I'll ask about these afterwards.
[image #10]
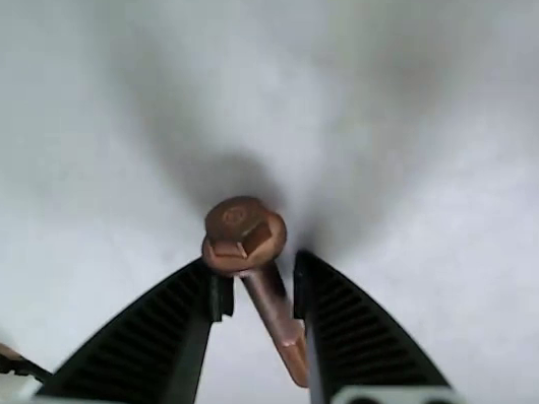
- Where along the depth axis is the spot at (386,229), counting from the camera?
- 11.3 cm
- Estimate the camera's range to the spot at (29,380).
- 23.6 cm
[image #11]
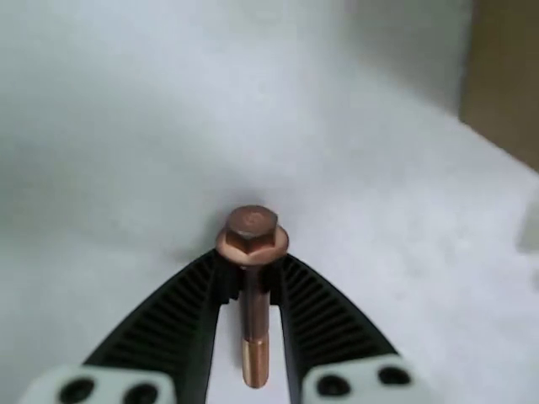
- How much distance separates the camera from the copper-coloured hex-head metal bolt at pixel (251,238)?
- 11.7 cm
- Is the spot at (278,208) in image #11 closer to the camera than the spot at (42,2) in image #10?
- Nope
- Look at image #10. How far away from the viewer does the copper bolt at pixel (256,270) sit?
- 11.7 cm
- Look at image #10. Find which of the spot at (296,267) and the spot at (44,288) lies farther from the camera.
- The spot at (44,288)
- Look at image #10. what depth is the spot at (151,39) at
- 9.9 cm
